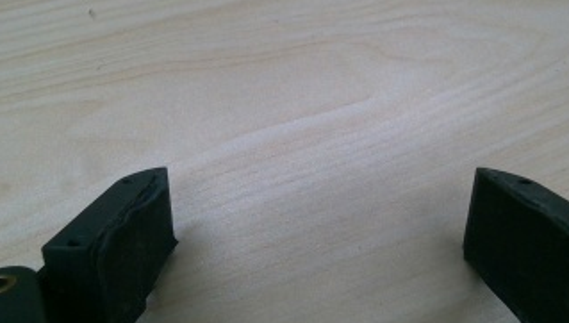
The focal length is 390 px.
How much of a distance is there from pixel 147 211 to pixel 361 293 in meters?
0.056

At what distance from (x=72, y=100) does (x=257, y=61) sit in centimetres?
6.3

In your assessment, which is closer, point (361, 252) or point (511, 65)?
point (361, 252)

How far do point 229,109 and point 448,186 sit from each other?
0.071 m

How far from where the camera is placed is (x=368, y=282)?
3.89 inches

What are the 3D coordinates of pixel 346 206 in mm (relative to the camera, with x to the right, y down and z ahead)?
(18, 13, 109)

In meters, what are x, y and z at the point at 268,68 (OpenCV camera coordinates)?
(-0.006, -0.032, 0.134)

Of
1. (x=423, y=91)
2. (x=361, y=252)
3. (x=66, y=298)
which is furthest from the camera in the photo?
(x=423, y=91)

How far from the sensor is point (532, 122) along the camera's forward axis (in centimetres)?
12.3

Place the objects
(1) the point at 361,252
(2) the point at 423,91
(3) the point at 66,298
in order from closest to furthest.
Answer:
(3) the point at 66,298 → (1) the point at 361,252 → (2) the point at 423,91

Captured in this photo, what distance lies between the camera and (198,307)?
9.6 centimetres

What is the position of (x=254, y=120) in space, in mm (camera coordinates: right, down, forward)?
(-10, -13, 123)

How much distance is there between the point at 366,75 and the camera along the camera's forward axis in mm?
132

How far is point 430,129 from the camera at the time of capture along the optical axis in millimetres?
122

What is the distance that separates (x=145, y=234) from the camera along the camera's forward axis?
0.076 meters

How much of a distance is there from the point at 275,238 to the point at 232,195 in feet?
0.058

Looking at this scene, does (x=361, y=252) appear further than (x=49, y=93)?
No

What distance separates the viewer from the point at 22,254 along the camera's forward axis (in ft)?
0.336

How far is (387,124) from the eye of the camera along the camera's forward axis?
0.403 feet

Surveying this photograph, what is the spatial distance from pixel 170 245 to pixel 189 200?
0.017 meters

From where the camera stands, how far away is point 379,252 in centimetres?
10.3

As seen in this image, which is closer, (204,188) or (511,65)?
(204,188)
